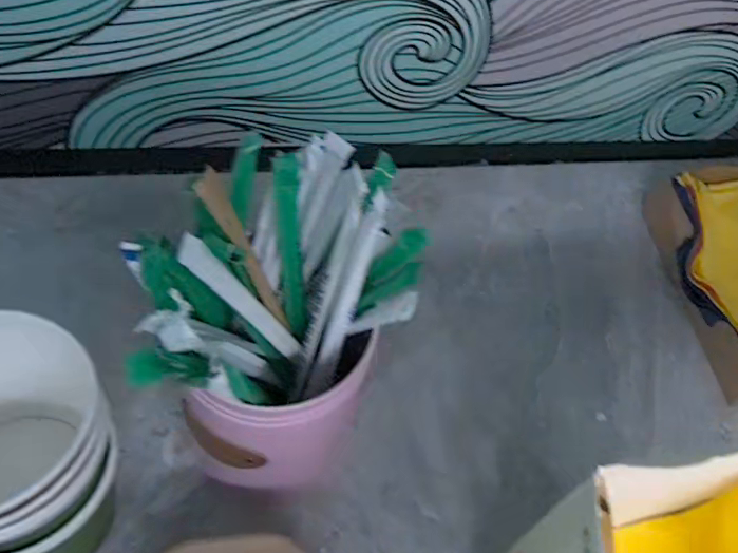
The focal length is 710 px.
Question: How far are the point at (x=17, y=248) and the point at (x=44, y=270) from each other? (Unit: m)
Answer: 0.025

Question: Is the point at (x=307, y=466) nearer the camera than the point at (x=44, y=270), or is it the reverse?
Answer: point at (x=307, y=466)

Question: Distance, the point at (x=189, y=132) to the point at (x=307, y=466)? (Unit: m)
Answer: 0.313

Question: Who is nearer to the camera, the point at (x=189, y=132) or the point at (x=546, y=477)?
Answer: point at (x=546, y=477)

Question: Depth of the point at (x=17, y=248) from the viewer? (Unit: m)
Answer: 0.584

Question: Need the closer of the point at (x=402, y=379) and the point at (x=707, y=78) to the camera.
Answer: point at (x=402, y=379)

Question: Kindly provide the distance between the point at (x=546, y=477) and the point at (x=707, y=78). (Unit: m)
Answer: 0.442

